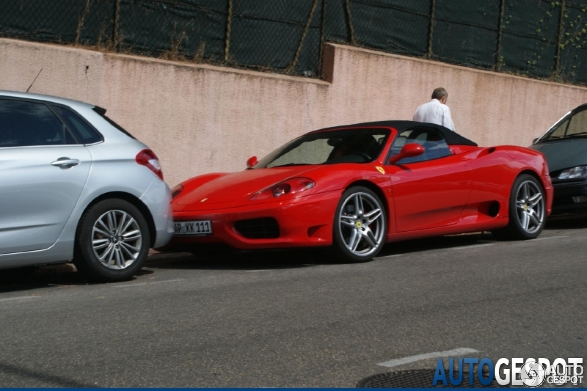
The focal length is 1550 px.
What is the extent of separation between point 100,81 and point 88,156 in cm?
754

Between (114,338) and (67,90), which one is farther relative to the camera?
(67,90)

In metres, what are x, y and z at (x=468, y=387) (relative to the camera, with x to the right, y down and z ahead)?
(0.84, 0.92, 7.43)

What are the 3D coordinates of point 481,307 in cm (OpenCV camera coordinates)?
(129, 77, 1059)

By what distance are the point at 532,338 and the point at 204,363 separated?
7.04ft

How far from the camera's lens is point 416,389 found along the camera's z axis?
729 centimetres

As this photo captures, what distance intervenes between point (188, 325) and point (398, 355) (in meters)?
1.80

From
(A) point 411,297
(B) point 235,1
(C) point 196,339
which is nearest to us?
(C) point 196,339

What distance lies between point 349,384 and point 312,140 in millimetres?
9547

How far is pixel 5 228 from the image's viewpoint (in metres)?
11.6

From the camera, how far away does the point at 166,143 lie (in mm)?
21035

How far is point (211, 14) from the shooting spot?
22829 mm

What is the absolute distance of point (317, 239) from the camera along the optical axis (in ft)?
45.4

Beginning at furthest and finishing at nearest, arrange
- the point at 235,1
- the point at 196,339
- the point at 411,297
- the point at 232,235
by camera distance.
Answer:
1. the point at 235,1
2. the point at 232,235
3. the point at 411,297
4. the point at 196,339

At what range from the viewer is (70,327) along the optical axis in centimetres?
964

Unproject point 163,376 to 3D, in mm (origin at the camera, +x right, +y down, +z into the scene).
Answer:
(-637, 890, 7614)

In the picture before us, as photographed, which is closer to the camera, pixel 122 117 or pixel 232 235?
pixel 232 235

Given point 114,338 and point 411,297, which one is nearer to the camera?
point 114,338

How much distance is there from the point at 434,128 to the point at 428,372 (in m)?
9.12

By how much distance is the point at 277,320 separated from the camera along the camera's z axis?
9883mm

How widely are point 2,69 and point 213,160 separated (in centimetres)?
443

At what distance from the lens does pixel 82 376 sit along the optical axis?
25.0 feet

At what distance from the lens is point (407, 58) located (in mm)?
26815
